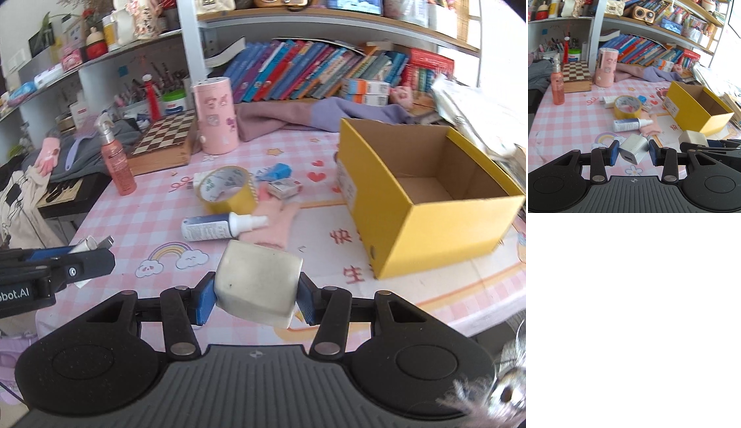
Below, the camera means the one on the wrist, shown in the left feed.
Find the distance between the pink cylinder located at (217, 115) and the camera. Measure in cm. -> 47.4 cm.
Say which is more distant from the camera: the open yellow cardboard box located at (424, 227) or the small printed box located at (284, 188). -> The small printed box.
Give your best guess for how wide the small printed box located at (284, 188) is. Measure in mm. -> 35 mm.
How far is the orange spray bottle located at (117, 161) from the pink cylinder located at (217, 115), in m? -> 0.222 m.
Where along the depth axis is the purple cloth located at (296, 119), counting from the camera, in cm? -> 57.8 cm.
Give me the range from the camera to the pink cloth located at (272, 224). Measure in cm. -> 32.9 cm.
